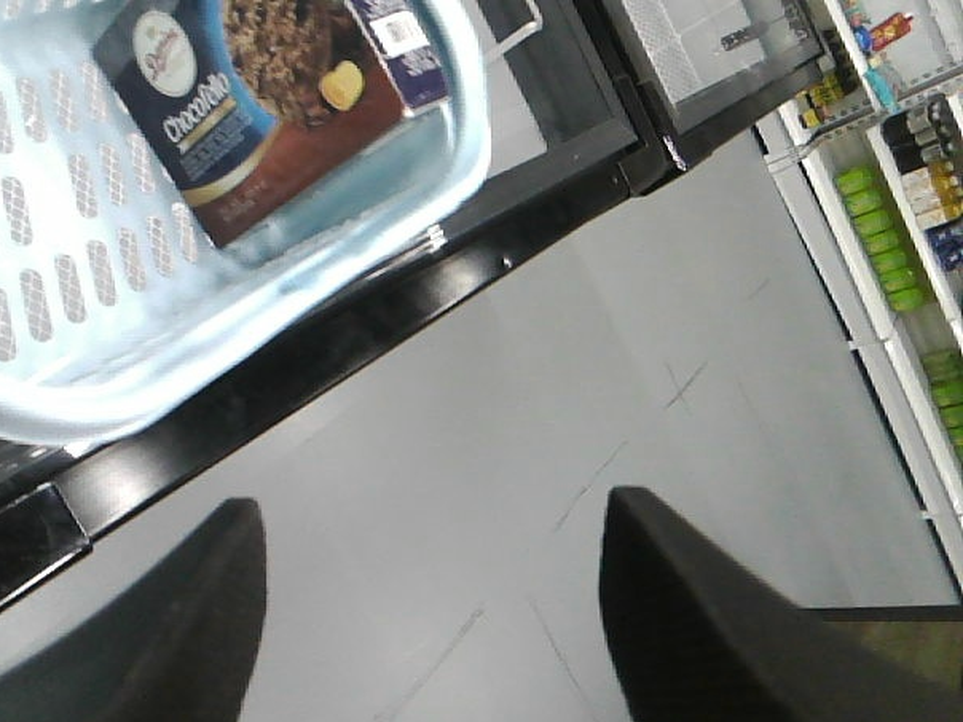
(1) Is the basket at column 96, row 309 beyond where the jaws end up after a 19 centimeters advance along their pointing direction?
Solution: yes
(2) For alignment with the basket at column 96, row 309, what lateral step should the arm take, in centimetres?
Solution: 15.7 centimeters to the left
